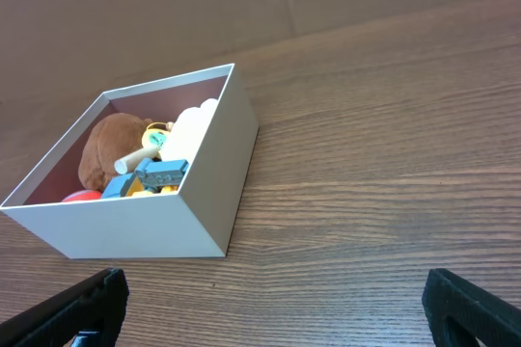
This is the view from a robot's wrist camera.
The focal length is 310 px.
**To place the brown plush at the box at (176, 225), would a person move it down or up in the picture?**
down

**is the box at (176, 225) too wide for a gripper opening of 15 inches?**
No.

**With the gripper camera fixed, should the brown plush be shifted right or left to centre it horizontally?**
right

